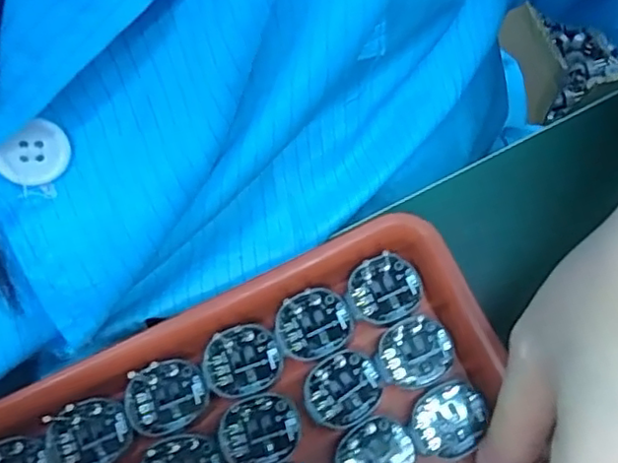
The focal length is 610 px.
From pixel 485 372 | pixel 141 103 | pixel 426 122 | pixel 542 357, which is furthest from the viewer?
pixel 426 122

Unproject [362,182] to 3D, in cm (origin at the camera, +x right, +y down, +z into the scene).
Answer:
(2.3, -2.1, 25.4)

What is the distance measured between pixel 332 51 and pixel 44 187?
95 millimetres

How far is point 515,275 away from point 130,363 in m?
0.17

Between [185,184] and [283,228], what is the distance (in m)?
0.06

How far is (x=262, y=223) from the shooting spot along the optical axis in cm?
24.5

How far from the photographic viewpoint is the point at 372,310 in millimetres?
231

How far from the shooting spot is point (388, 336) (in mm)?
227

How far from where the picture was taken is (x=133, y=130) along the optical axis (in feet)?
0.61

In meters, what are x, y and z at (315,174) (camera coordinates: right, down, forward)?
(0.003, -0.024, 0.251)

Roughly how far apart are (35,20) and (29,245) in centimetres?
6.6

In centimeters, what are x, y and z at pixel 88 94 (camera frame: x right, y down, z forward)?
(-6.5, -4.1, 18.4)

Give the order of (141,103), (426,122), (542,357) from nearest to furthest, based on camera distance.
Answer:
(542,357) < (141,103) < (426,122)

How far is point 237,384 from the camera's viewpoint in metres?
0.23

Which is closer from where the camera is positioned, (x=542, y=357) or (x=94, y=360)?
(x=542, y=357)

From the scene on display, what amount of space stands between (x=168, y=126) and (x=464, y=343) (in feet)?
0.42

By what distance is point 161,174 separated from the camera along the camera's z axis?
0.19 metres

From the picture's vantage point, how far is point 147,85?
0.599 feet

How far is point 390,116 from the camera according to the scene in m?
0.26

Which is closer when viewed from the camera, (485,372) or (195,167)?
(195,167)

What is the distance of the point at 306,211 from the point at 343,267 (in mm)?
30

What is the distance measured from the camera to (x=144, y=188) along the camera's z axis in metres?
0.19

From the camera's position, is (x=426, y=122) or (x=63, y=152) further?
(x=426, y=122)
